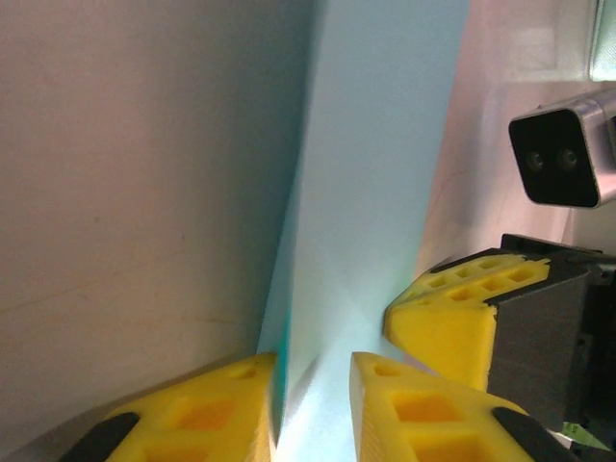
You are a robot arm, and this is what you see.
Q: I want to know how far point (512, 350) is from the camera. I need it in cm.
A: 12.8 cm.
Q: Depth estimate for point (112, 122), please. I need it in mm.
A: 62 mm, roughly.
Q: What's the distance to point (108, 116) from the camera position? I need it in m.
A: Point (108, 116) sits about 0.061 m away.
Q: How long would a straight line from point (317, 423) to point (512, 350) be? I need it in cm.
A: Approximately 7.2 cm.
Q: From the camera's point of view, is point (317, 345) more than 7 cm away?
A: yes
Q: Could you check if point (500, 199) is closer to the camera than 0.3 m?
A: yes
